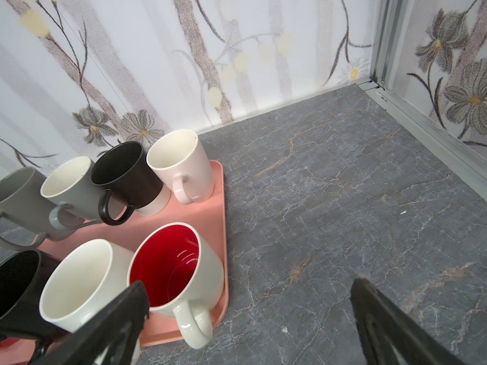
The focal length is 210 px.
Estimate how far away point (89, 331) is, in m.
0.06
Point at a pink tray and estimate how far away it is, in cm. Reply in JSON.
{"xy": [202, 216], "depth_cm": 34.2}
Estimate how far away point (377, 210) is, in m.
0.28
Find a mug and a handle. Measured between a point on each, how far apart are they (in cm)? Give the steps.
Mug: pixel (176, 264), depth ≈ 28.0 cm
Handle: pixel (196, 336), depth ≈ 19.0 cm
Gap across the image ≈ 5.6 cm
Depth gap = 28.0 - 19.0 = 9.0 cm
Distance = √(gap across the image² + depth gap²) = √(5.6² + 9.0²) = 10.6 cm
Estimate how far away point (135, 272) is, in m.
0.23
